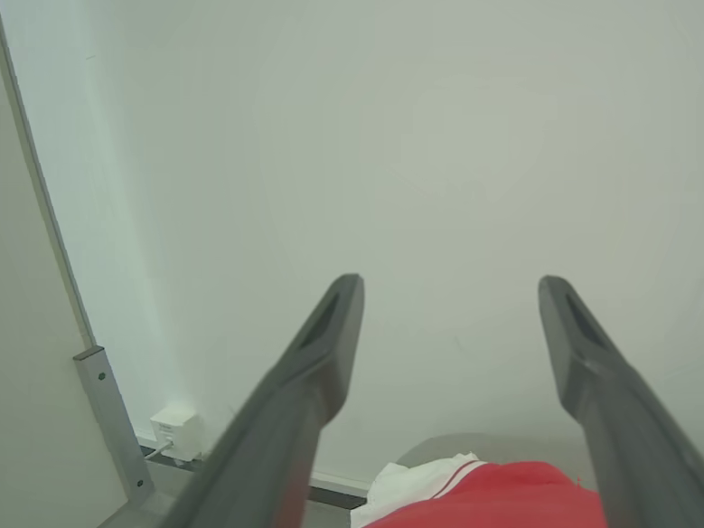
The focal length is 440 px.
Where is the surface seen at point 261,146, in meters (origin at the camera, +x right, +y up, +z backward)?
(-0.129, 0.173, -0.668)

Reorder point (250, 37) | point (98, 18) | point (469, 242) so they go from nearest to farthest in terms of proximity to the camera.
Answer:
point (469, 242) < point (250, 37) < point (98, 18)

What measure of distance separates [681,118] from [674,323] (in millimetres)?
236

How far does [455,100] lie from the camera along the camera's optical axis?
523mm

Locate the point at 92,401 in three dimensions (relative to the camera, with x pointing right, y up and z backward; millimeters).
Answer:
(-431, -232, -794)

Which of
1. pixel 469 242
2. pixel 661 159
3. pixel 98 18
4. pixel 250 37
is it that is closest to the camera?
pixel 661 159

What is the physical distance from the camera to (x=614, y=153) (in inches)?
17.70

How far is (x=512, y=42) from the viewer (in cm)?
47.6

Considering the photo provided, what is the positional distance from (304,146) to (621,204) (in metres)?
0.426

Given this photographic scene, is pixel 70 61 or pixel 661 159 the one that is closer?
pixel 661 159

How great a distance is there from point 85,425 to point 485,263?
2.355ft

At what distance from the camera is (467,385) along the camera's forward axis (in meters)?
0.605

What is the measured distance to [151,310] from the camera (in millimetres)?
871

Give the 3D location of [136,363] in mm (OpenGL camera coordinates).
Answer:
(-421, -197, -931)

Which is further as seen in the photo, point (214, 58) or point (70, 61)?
point (70, 61)

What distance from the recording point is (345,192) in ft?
2.042

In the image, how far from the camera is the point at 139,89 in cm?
75.3

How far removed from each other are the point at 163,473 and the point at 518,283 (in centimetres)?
80.6

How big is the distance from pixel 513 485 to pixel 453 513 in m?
0.059

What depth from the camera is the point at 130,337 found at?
3.020 ft

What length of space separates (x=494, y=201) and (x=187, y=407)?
714mm

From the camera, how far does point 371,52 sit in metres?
0.557

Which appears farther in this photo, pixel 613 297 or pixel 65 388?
pixel 65 388
